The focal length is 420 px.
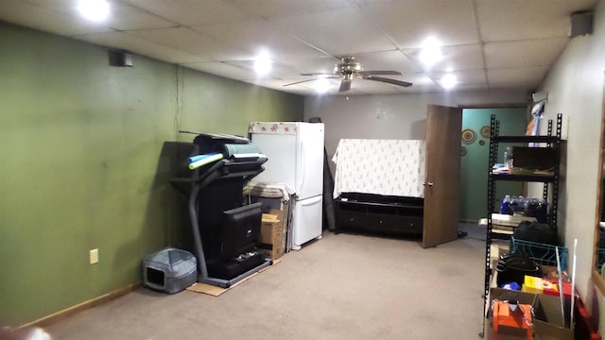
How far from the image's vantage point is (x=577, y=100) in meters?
2.53

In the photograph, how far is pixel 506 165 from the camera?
10.6ft

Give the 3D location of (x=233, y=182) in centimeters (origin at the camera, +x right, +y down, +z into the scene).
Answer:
(-74, 14, 445)

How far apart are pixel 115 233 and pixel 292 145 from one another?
2383mm

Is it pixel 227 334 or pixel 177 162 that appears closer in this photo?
pixel 227 334

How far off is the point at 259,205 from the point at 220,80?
1.58m

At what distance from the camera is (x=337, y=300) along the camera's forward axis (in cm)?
369

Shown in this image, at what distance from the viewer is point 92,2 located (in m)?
2.30

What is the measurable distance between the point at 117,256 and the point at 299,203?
228 cm

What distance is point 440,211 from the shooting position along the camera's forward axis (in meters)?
5.71

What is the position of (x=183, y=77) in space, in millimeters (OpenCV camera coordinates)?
(-1239, -962, 4367)

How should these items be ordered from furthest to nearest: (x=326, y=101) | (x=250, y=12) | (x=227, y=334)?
(x=326, y=101), (x=227, y=334), (x=250, y=12)

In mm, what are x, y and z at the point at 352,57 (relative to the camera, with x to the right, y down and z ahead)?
(426, -970, 3590)

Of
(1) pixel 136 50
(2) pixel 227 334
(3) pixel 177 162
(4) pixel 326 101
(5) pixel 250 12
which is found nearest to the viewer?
(5) pixel 250 12

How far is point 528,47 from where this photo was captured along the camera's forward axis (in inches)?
125

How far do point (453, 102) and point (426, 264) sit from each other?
8.26ft

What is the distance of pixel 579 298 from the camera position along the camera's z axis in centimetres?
213

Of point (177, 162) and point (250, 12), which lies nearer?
point (250, 12)

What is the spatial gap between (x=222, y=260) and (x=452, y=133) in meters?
3.63

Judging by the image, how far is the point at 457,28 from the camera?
2672mm

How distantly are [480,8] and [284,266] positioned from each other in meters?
3.27

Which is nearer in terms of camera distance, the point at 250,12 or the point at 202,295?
the point at 250,12

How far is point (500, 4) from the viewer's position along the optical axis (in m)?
2.21
